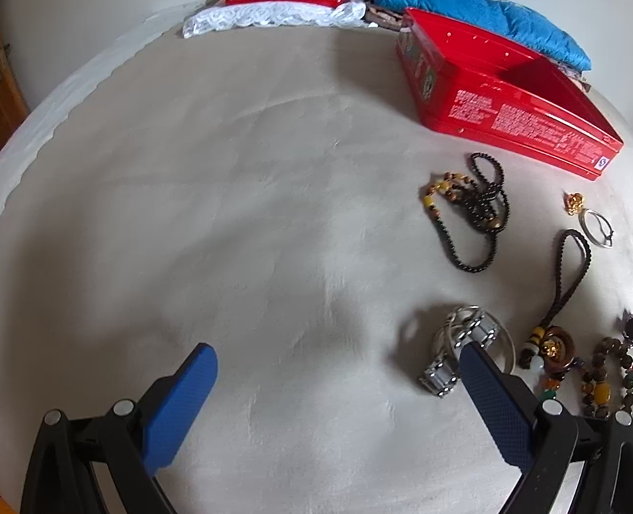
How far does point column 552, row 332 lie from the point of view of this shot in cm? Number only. 13
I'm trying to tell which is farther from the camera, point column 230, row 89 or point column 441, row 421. point column 230, row 89
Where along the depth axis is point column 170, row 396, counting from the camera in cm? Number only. 7
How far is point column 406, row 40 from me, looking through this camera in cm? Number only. 27
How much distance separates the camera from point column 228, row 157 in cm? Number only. 20
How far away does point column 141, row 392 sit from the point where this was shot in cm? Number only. 12
